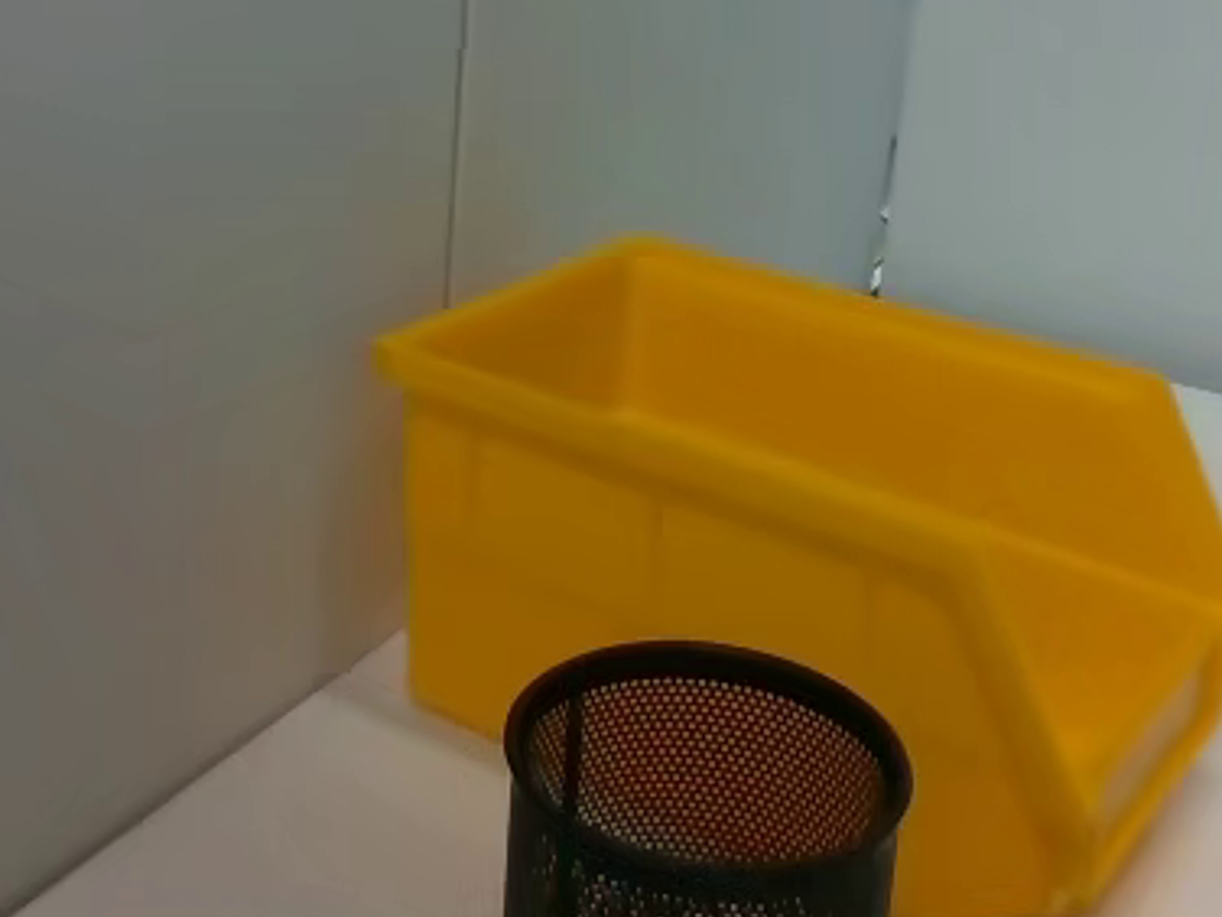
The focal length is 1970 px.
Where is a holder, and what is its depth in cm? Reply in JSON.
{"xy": [706, 808], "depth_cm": 45.4}
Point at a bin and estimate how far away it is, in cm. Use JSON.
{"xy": [820, 502], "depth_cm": 48.9}
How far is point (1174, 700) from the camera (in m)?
0.537
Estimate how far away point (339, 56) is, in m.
0.549
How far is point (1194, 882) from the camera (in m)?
0.549
